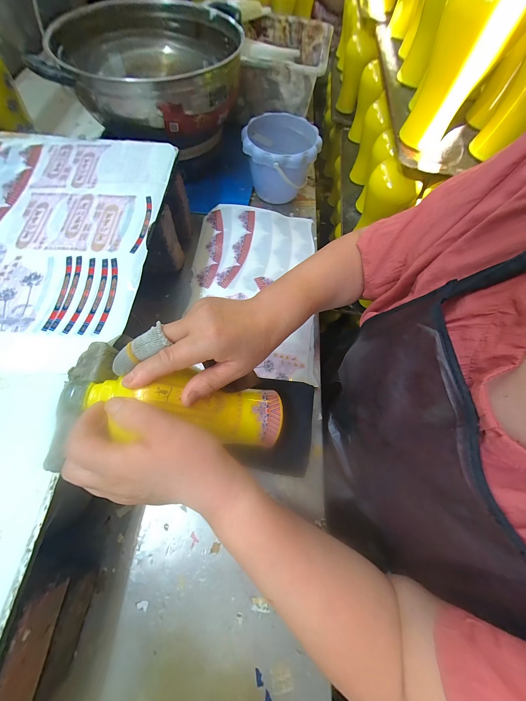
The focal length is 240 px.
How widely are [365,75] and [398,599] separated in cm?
112.0

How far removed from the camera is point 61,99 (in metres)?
0.630

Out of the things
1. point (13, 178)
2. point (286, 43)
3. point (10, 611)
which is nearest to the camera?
point (10, 611)

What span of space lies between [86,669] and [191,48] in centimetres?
105.9

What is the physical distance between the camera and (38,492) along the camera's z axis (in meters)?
0.218

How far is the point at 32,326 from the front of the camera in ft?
0.897

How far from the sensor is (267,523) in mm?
187

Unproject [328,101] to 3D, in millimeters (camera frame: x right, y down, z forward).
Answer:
(349, -1322, 1253)

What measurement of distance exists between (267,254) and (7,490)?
1.621ft

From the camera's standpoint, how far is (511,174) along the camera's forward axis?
0.171 meters

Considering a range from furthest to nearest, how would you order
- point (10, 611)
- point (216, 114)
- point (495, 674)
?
point (216, 114)
point (10, 611)
point (495, 674)

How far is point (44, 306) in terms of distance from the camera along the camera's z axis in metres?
0.283

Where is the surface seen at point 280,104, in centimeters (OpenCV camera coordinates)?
(4.6, -66.2, 63.6)

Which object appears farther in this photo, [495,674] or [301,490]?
[301,490]

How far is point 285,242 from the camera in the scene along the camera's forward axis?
508 millimetres

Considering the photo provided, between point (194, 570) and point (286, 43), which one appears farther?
point (286, 43)

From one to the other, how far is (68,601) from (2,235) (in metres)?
0.451

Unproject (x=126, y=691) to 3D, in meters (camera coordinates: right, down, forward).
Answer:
(-0.150, 0.374, 0.259)

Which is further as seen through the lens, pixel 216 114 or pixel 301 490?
pixel 216 114

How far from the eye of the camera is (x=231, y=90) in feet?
1.411

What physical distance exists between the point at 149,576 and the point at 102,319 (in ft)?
1.057

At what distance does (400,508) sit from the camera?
0.709ft

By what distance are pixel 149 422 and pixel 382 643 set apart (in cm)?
24.2
